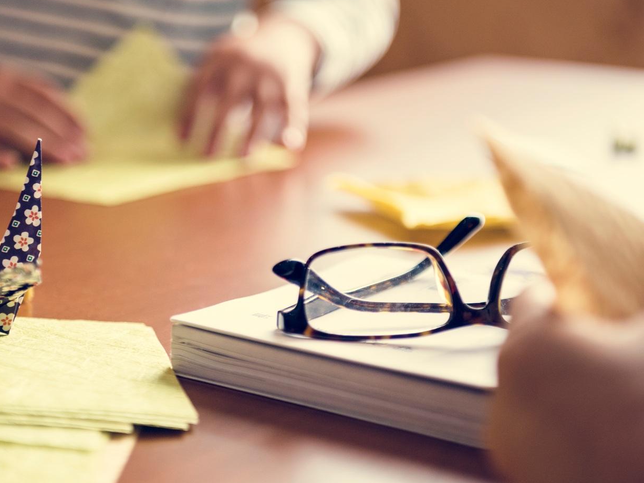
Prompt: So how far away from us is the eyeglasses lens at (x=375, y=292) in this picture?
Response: 21.0 inches.

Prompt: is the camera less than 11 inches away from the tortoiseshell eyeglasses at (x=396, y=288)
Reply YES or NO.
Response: NO.

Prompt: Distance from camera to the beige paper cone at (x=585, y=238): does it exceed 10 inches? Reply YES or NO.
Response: YES.

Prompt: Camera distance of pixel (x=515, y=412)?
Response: 15.3 inches.

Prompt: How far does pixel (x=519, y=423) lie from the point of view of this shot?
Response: 15.3 inches.

